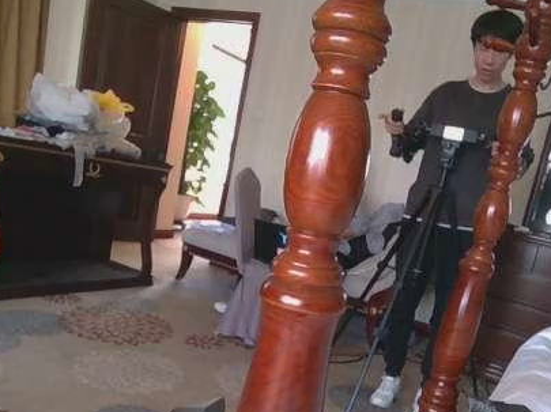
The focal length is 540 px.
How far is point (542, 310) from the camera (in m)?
3.071
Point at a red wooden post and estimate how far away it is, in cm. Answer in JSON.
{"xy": [317, 211], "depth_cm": 50.9}
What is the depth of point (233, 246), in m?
3.637
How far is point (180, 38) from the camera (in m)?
4.688
